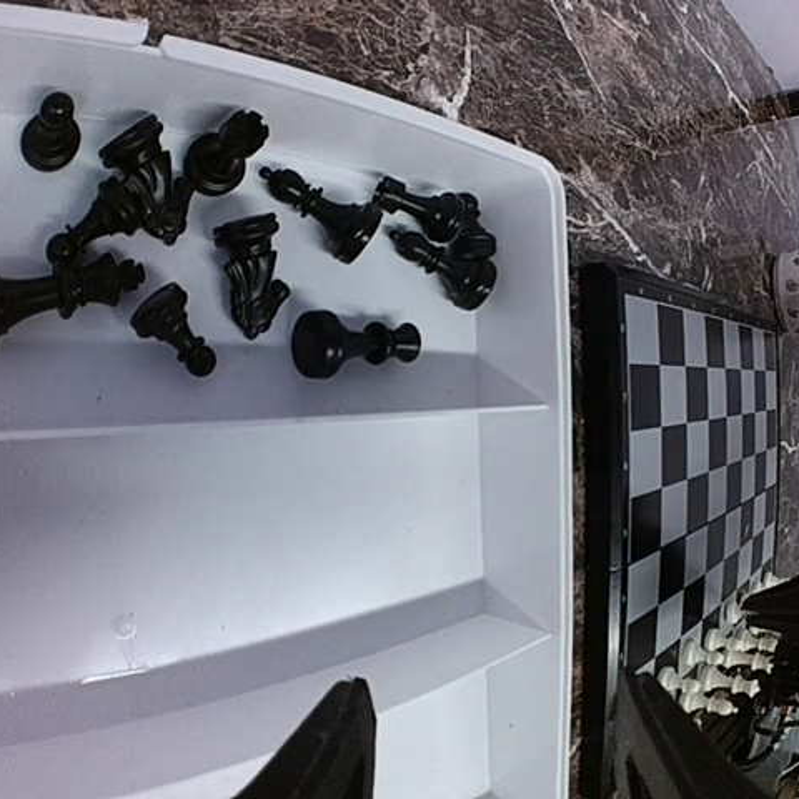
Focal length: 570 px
Question: how much to nudge the hand left or right for the white pawn near (713, 678)
Report lengths in mm.
Answer: 150 to the right

Question: What about the white tray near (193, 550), within 200 millimeters of the jaw tips? (yes/no)
Answer: Yes

Question: gripper pushed 260 millimeters where it points... still short of the white pawn near (713, 678)? (yes/no)
Answer: No

